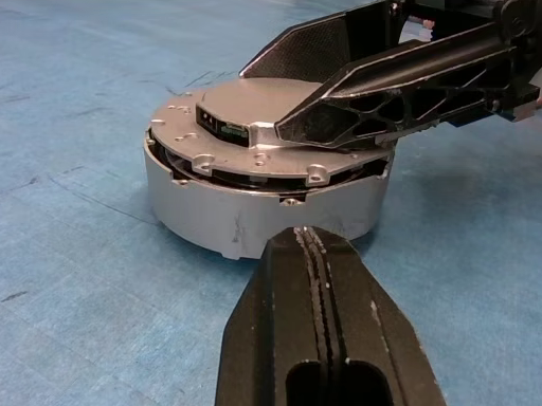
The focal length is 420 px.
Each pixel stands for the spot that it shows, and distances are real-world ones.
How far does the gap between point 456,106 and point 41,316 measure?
0.144 meters

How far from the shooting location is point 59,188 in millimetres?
171

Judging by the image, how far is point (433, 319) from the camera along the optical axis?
137 millimetres

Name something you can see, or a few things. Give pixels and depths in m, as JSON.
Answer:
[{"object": "motor housing", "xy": [247, 207], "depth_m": 0.127}]

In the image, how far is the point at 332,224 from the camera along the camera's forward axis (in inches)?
5.44

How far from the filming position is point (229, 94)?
158 millimetres

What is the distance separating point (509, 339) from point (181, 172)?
12.0 cm

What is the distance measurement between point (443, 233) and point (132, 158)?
0.146 m

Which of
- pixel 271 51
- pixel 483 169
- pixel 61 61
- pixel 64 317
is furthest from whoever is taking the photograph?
pixel 61 61

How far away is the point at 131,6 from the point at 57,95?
0.275 m

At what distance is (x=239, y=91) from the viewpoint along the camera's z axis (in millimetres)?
162

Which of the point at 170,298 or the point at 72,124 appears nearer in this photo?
the point at 170,298

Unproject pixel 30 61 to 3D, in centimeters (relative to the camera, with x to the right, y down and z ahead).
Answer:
(-16.9, -10.0, 28.9)

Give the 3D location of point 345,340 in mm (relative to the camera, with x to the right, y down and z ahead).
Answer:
(11, 21, 61)

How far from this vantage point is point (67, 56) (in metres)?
0.308

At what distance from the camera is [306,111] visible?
0.420ft

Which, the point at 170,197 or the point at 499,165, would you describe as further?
the point at 499,165

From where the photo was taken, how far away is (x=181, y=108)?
6.42 inches
